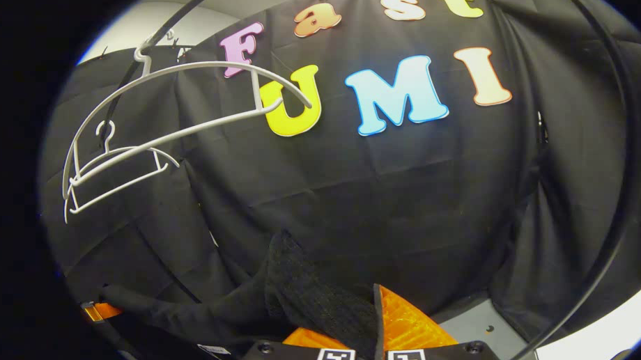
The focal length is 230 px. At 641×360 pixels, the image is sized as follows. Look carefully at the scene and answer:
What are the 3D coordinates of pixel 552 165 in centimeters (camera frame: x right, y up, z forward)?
(80.8, 8.3, 47.1)

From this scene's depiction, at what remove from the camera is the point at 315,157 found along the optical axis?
88.4cm

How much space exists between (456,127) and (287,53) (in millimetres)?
820

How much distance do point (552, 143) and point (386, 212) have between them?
730mm

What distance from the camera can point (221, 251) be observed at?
43.86 inches

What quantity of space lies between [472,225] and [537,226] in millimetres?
322

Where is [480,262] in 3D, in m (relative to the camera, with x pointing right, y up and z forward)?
(0.722, -0.439, 0.771)

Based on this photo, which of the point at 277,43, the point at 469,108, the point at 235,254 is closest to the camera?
the point at 469,108

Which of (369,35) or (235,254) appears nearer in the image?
(369,35)

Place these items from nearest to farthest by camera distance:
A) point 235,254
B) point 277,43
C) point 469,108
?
point 469,108 < point 277,43 < point 235,254

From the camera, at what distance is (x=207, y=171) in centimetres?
106.2

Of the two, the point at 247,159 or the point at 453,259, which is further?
the point at 247,159

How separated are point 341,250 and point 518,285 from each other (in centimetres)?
90.3

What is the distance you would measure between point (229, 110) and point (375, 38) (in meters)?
0.764

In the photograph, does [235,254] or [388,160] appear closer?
[388,160]

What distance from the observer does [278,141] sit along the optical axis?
928 mm

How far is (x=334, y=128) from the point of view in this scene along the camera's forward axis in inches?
33.33

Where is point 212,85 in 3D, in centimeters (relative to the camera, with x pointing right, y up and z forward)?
(-62.7, 58.6, 103.1)

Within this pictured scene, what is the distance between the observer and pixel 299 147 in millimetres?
901

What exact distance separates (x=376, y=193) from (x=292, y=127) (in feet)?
1.507

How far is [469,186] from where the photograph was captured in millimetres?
691

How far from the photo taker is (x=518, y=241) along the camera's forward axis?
0.658 m

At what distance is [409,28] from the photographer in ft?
2.213
